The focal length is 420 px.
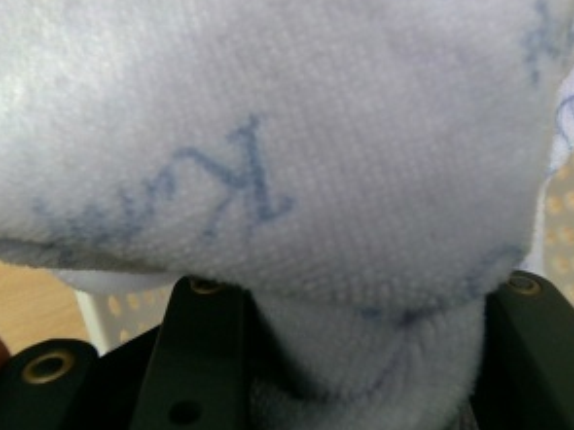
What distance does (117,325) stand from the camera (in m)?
0.170

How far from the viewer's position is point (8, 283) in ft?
0.807

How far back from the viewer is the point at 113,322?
0.555 ft

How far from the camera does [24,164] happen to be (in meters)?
0.059

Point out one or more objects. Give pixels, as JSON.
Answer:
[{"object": "towel", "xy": [273, 154]}]

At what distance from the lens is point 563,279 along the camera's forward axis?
0.686ft

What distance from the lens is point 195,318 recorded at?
0.227 feet

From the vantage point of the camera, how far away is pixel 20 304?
0.244 m

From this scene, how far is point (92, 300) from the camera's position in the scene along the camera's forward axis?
0.535ft
